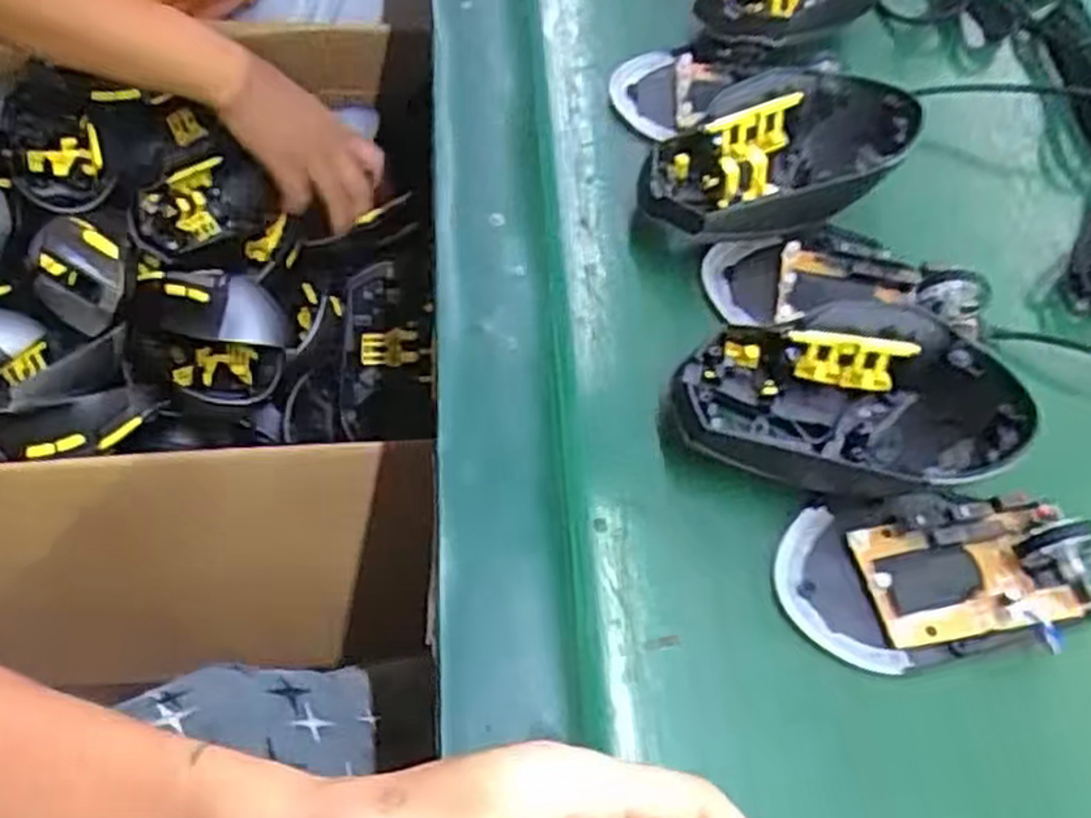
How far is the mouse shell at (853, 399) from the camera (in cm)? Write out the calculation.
Opposite edges: (668, 411), (1039, 411)
True size ~ 14.1 cm
Size in pixels = 1039 - 668 = 371 px
Focal length ~ 930 px
Distance = focal length * true size / size in pixels = 930 * 14.1 / 371 = 35.3 cm
